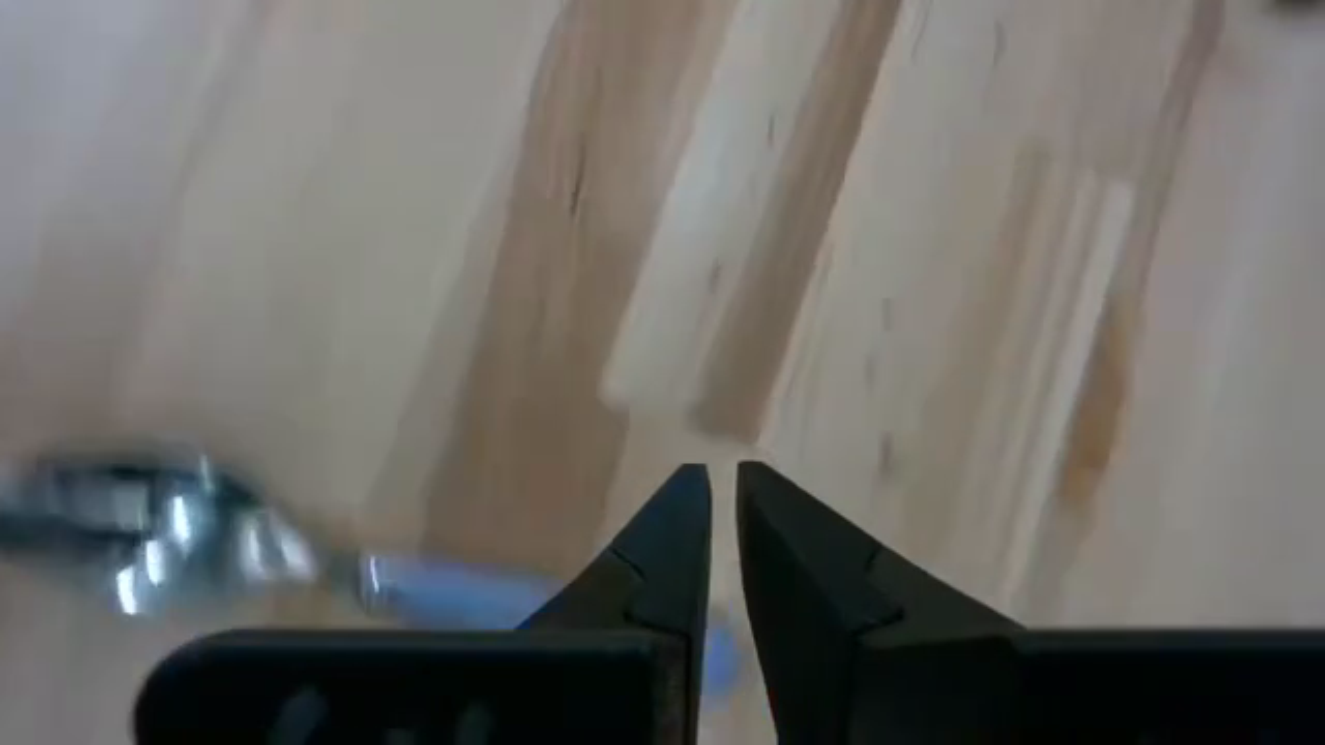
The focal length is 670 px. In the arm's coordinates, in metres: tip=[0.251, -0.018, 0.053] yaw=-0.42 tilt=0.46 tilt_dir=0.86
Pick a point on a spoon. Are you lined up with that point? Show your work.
Spoon: pixel (158, 530)
Going straight down, the gripper lands at: (671, 474)
Gap right in the picture ≈ -0.120 m
Gap up in the picture ≈ -0.012 m
Picture right, in the arm's axes = (cos(yaw), sin(yaw)) = (cos(-0.42), sin(-0.42)) = (0.913, -0.408)
Picture up, in the arm's axes = (-sin(yaw), cos(yaw)) = (0.408, 0.913)
Move = gap right · picture right + gap up · picture up = -0.120 · (0.913, -0.408) + (-0.012) · (0.408, 0.913) = (-0.114, 0.038) m
New position = tip + move = (0.251, -0.018) + (-0.114, 0.038) = (0.137, 0.020) m
Distance to move = √((-0.114)² + 0.038²) = 0.120 m
Lined up (within 0.02 m)? 0.120 ≥ 0.02, so no
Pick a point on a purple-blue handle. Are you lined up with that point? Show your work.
Purple-blue handle: pixel (439, 592)
Going straight down, the gripper lands at: (671, 474)
Gap right in the picture ≈ -0.057 m
Gap up in the picture ≈ -0.029 m
Picture right, in the arm's axes = (cos(yaw), sin(yaw)) = (cos(-0.42), sin(-0.42)) = (0.913, -0.408)
Picture up, in the arm's axes = (-sin(yaw), cos(yaw)) = (0.408, 0.913)
Move = gap right · picture right + gap up · picture up = -0.057 · (0.913, -0.408) + (-0.029) · (0.408, 0.913) = (-0.064, -0.003) m
New position = tip + move = (0.251, -0.018) + (-0.064, -0.003) = (0.187, -0.021) m
Distance to move = √((-0.064)² + (-0.003)²) = 0.064 m
Lined up (within 0.02 m)? 0.064 ≥ 0.02, so no
